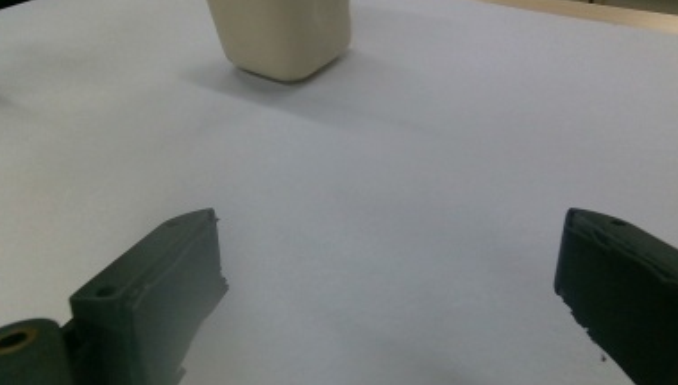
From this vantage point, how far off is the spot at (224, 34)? 282 mm
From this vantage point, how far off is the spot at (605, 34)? 302 mm
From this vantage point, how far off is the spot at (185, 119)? 262 mm
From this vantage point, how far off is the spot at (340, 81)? 279 mm
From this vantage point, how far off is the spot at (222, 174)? 217 mm
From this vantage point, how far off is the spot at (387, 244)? 173 mm
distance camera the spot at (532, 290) 149 mm
